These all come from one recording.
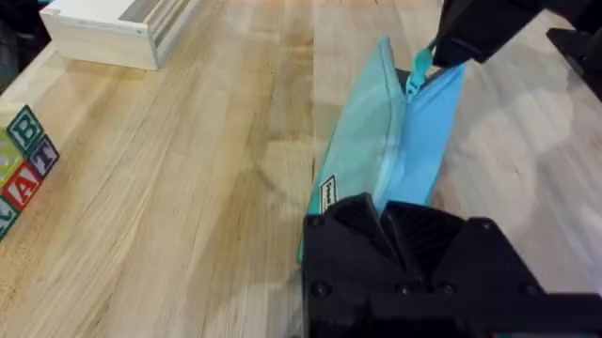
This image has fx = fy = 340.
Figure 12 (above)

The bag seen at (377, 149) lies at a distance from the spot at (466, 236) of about 10.7 centimetres.
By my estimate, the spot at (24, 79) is 36.7 centimetres from the camera.
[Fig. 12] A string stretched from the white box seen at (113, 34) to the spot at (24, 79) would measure 10.6 centimetres.
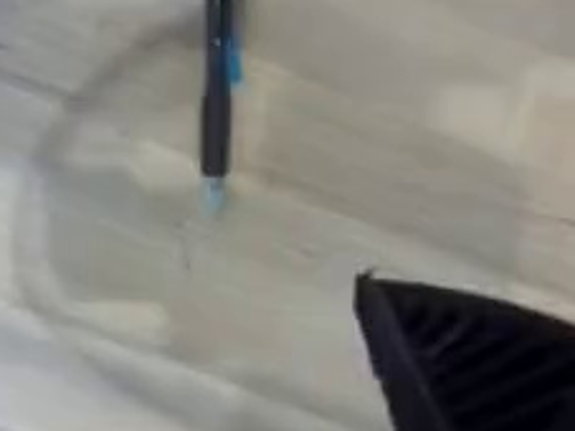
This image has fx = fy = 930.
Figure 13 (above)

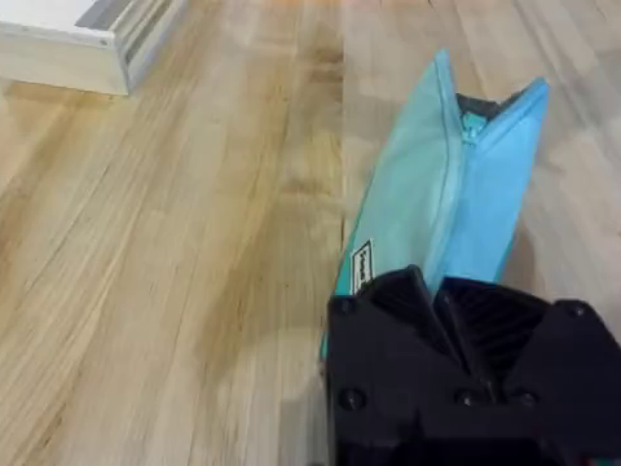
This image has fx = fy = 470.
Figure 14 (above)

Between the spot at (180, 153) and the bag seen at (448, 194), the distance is 22.1 centimetres.
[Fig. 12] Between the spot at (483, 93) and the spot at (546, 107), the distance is 7.8 centimetres.
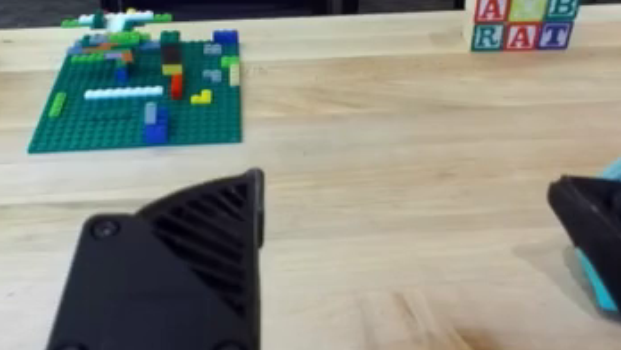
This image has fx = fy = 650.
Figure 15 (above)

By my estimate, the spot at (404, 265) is 38.8 centimetres from the camera.
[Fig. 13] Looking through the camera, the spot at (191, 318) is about 40.4 centimetres away.
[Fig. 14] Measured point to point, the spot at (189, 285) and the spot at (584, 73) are 46.2 centimetres apart.
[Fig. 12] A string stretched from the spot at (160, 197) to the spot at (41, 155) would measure 10.2 centimetres.
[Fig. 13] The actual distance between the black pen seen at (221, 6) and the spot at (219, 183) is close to 7.3 centimetres.
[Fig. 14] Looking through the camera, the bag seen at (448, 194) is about 22.1 centimetres away.
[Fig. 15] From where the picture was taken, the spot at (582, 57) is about 58.3 centimetres away.
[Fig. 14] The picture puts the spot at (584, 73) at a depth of 49.3 centimetres.
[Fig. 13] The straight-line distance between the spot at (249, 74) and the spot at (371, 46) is 5.1 centimetres.
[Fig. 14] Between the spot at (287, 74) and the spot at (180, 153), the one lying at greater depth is the spot at (287, 74).
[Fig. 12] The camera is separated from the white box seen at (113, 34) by 36.6 centimetres.
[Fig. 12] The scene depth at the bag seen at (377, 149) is 22.4 centimetres.
